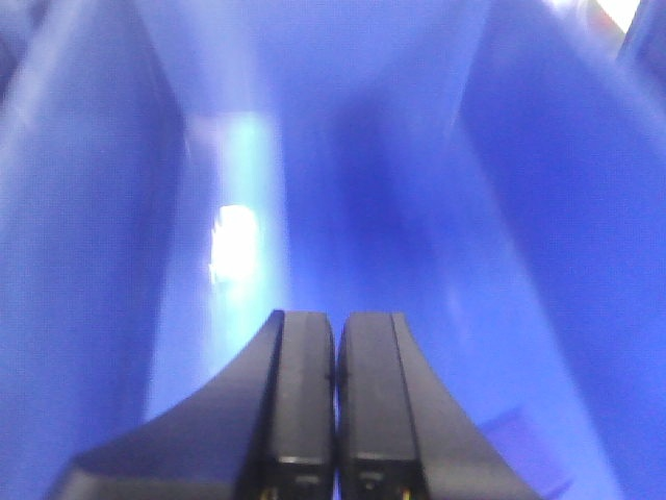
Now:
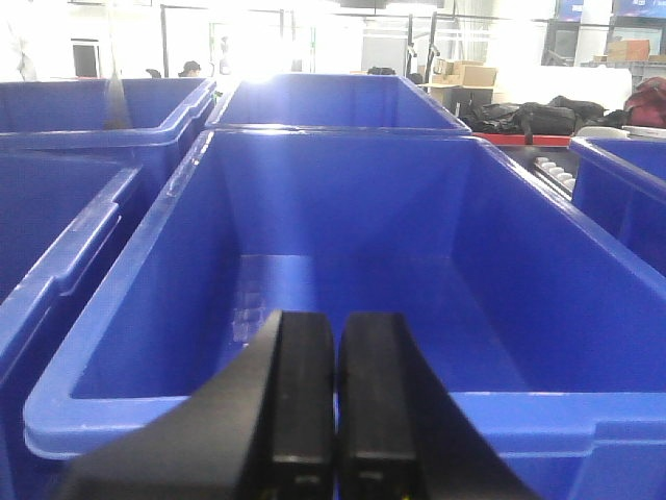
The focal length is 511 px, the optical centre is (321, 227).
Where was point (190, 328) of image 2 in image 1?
[115, 275]
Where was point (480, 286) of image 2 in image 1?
[494, 165]
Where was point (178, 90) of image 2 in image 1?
out of view
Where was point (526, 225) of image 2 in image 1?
[576, 106]
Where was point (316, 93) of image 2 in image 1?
out of view
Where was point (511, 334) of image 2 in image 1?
[532, 243]
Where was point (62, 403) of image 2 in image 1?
out of view
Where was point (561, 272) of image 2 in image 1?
[625, 194]
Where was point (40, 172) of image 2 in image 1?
out of view
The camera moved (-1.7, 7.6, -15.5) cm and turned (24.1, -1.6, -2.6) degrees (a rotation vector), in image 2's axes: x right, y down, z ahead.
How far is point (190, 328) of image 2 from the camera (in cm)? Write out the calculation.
Match in image 1: (115, 275)
Lens distortion: small
Without the rotation = (115, 275) rotated by (-24.1, 1.6, 2.6) degrees = (97, 502)
Shift in y = 502 - 328 = 174 px
Pixels from centre = 502 - 227 = 275 px
Depth = (focal length * move down - pixels from centre * move ahead) / shift = (511 * 7.6 - 275 * (-15.5)) / 174 = (3883.6 - (-4262.5)) / 174 = 8146.1 / 174 = 46.8 cm
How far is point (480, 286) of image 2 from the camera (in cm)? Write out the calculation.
Match in image 1: (494, 165)
Lens distortion: small
Without the rotation = (494, 165) rotated by (-24.1, 1.6, 2.6) degrees = (516, 394)
Shift in y = 394 - 286 = 108 px
Pixels from centre = 394 - 227 = 167 px
Depth = (focal length * move down - pixels from centre * move ahead) / shift = (511 * 7.6 - 167 * (-15.5)) / 108 = (3883.6 - (-2588.5)) / 108 = 6472.1 / 108 = 59.9 cm
